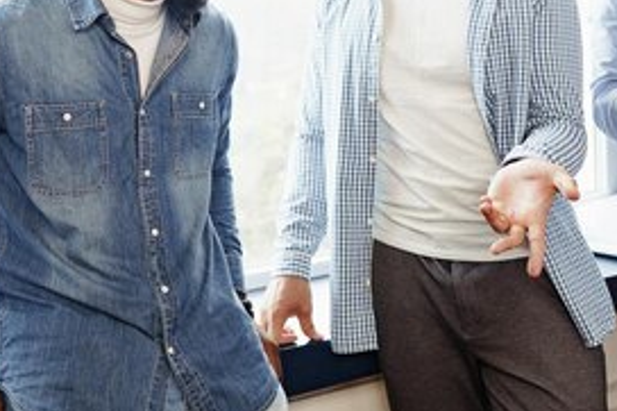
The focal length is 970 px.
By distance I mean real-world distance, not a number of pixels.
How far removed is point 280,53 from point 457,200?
0.64 meters

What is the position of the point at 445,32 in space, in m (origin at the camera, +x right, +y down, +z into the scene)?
(0.24, -0.30, 1.70)

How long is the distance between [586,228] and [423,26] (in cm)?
111

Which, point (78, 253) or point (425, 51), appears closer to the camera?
point (78, 253)

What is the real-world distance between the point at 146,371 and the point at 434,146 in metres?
0.68

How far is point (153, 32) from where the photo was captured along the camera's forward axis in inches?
55.1

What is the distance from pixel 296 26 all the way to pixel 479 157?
655 mm

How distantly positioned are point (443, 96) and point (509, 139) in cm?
14

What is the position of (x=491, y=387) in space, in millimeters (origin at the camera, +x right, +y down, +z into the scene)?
(310, 308, 1709)

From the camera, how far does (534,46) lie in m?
1.63

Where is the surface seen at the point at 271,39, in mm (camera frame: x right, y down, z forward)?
(-82, -364, 2106)

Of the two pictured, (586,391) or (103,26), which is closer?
(103,26)

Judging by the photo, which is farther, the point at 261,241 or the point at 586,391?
the point at 261,241

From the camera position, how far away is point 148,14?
1.39m

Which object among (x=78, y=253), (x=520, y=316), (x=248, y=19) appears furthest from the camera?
(x=248, y=19)

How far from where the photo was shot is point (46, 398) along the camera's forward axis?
4.14 ft

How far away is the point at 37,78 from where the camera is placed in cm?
129

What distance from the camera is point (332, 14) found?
1.82 meters

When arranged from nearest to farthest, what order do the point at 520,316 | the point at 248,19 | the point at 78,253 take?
the point at 78,253, the point at 520,316, the point at 248,19

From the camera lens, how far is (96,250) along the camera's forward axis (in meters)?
1.29

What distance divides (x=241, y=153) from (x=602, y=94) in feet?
2.41

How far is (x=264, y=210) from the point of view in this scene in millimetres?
2133

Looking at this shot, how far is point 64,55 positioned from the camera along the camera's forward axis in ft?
4.28
